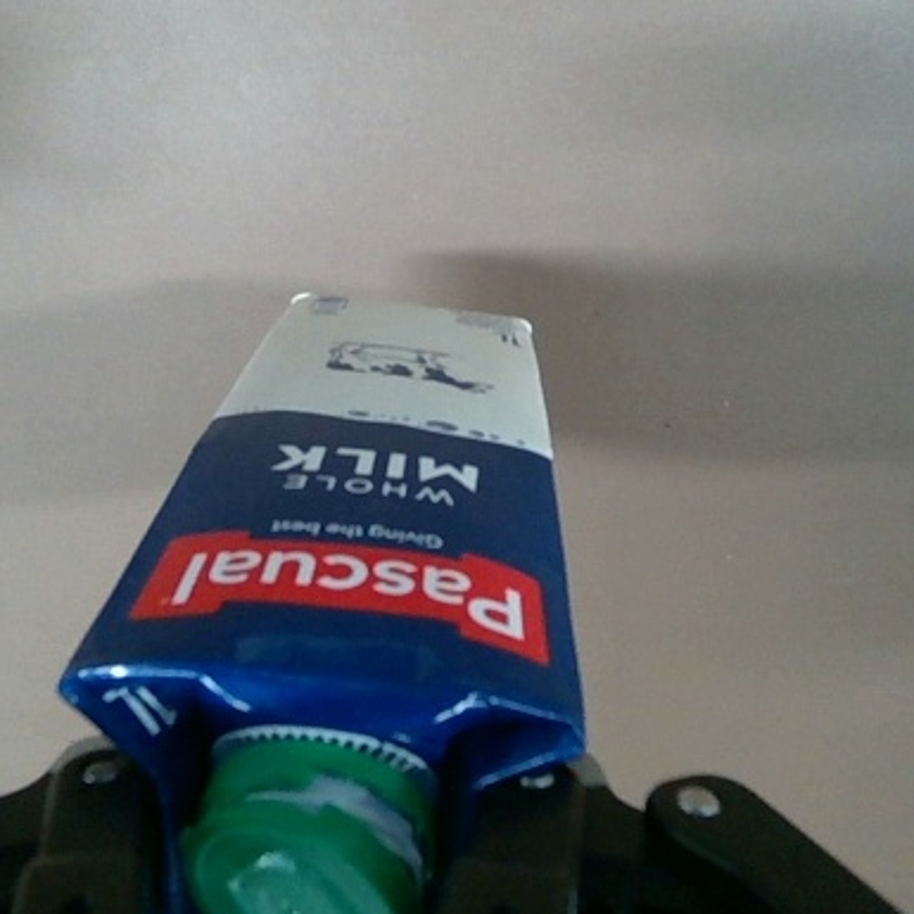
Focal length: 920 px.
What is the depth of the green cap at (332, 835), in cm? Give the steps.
Physical span ≈ 3.0 cm
Edge pixels: (183, 835), (430, 835)
Span in pixels = 430 - 183 = 247 px
Depth = focal length * physical span / span in pixels = 920 * 3.0 / 247 = 11.2 cm
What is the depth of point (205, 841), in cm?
10.8
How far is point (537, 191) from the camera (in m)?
0.37
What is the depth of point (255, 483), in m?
0.15
